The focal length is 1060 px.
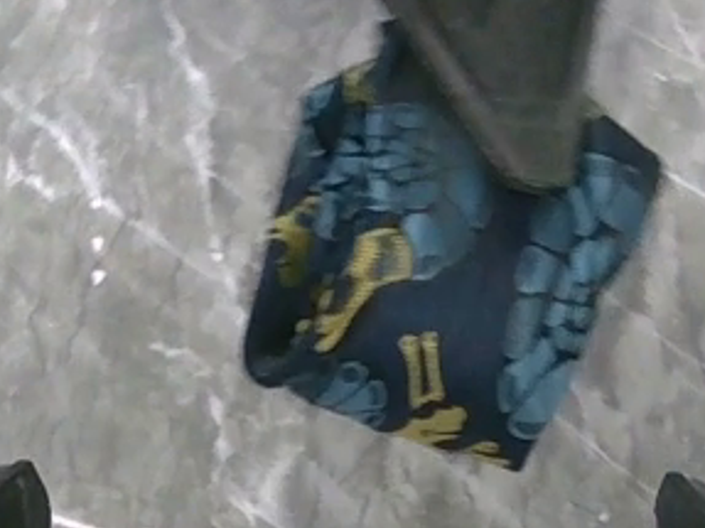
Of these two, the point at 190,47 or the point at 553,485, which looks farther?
the point at 190,47

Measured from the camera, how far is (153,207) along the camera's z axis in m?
0.32

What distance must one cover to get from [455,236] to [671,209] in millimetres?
109

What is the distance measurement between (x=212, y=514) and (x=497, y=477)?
76mm

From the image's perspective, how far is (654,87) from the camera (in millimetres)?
311

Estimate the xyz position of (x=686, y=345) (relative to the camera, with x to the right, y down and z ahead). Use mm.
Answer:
(89, 22, 278)

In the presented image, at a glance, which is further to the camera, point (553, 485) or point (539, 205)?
point (553, 485)

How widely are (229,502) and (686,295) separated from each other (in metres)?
0.14

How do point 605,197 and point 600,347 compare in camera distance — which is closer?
point 605,197

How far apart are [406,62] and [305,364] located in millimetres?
64

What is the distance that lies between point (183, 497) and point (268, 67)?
5.29 inches

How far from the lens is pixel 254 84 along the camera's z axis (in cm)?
33.3

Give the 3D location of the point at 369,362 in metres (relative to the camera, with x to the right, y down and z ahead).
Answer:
(0.004, 0.020, 0.209)

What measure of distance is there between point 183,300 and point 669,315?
0.14 m

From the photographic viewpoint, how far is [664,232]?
0.29 metres

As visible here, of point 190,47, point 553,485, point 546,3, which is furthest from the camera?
point 190,47

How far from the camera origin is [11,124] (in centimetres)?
34.0

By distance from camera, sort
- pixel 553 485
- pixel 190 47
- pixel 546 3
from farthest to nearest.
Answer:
pixel 190 47, pixel 553 485, pixel 546 3

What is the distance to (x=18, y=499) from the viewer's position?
0.14 metres

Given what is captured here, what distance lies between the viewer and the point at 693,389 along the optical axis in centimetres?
27.3

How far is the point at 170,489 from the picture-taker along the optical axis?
0.929 ft

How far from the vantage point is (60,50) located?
34.9cm

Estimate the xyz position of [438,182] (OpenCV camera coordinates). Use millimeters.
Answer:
(17, -16, 214)
